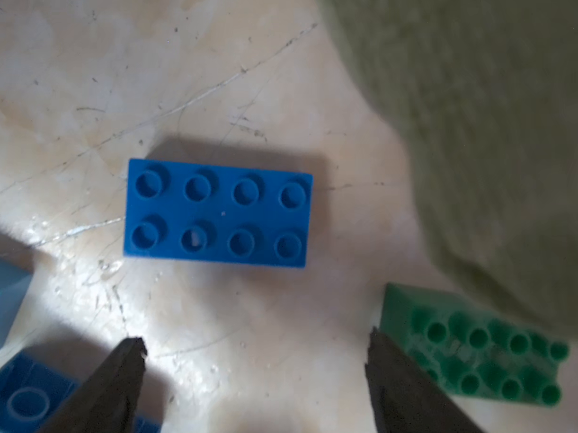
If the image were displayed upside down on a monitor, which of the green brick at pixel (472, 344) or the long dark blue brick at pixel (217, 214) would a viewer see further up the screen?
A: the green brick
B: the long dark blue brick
A
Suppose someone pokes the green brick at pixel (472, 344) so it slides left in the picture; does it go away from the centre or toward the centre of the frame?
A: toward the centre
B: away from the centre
A
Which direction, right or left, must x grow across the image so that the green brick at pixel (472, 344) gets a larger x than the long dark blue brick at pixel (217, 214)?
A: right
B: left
A
